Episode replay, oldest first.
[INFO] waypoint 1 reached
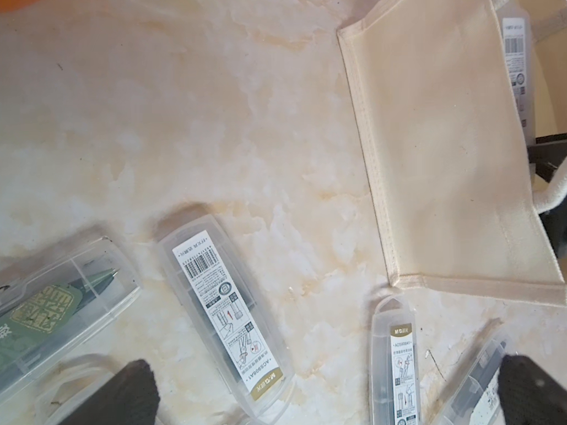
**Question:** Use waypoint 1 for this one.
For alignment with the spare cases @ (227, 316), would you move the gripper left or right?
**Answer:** left

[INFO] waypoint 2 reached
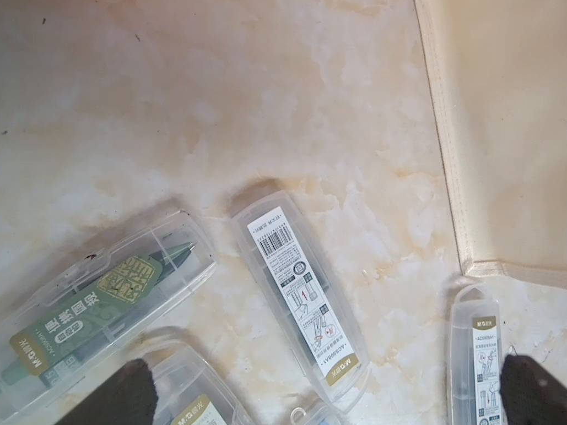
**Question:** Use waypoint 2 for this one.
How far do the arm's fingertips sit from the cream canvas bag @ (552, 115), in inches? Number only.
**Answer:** 8.3

